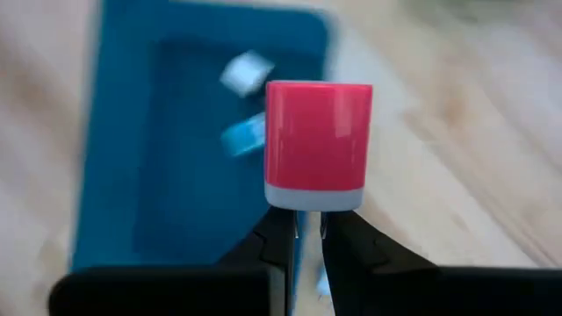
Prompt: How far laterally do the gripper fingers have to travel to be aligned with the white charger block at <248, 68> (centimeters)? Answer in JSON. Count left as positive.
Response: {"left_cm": 3.8}

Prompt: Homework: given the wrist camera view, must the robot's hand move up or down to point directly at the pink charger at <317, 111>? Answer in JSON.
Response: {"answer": "up"}

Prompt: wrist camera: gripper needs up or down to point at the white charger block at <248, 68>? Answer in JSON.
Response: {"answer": "up"}

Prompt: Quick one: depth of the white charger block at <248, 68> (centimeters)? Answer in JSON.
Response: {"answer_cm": 24.4}

